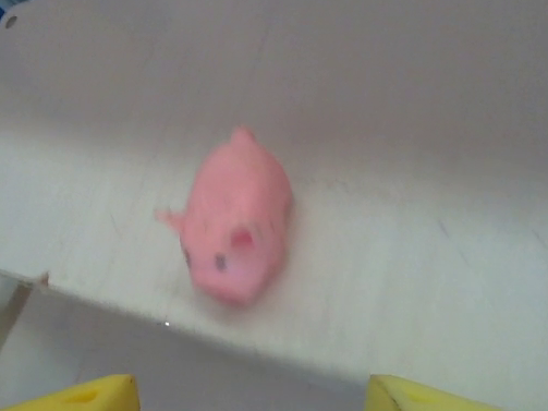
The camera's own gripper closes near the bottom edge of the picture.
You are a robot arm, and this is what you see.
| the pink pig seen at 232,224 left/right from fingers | 5 millimeters left |
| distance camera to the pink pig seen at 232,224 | 113 millimeters |
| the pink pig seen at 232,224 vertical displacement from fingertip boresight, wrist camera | 26 millimeters up |
